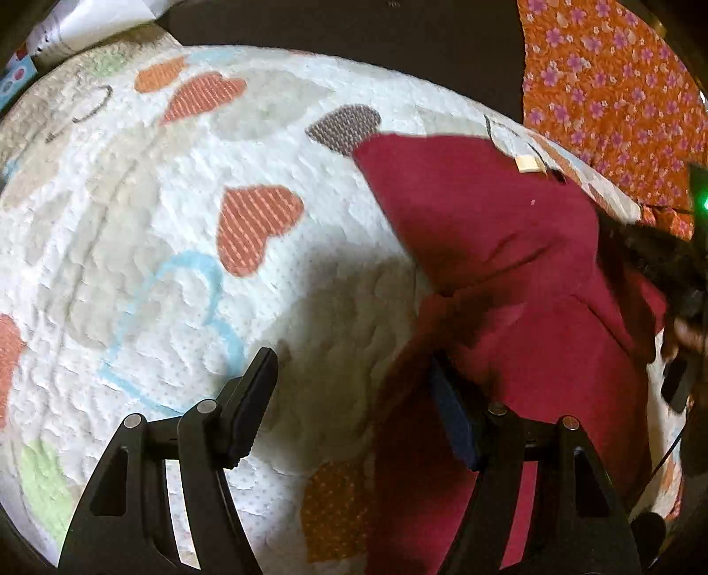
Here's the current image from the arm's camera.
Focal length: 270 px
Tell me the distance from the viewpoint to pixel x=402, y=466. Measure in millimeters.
About 109 mm.

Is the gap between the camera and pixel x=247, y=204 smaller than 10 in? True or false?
True.

